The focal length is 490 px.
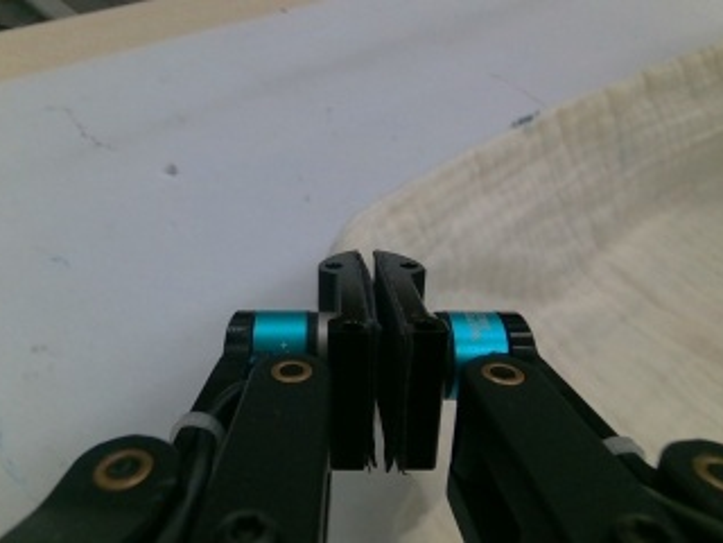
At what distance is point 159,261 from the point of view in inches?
6.84

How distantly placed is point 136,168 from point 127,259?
48 mm

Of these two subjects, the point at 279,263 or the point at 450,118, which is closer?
the point at 279,263

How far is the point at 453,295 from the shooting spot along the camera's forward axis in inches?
6.93

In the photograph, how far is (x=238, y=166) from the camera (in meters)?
0.21

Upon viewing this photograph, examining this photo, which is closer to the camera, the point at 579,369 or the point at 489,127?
the point at 579,369

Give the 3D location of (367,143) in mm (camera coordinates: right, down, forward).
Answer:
(2, -60, 233)

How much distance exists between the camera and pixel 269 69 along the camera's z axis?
0.26 m

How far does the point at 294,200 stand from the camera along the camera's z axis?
20.3 centimetres

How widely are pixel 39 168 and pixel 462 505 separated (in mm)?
201

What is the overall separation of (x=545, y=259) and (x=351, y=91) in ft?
0.44

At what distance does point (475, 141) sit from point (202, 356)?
0.556ft

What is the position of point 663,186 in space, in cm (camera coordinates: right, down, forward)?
(12.8, -3.6, 22.0)

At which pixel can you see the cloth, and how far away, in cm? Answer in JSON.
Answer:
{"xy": [629, 227], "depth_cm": 21.5}

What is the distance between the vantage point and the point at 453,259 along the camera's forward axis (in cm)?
17.2

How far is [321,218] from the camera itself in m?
0.20

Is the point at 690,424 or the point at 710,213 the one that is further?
the point at 710,213

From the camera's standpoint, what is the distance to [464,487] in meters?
0.07
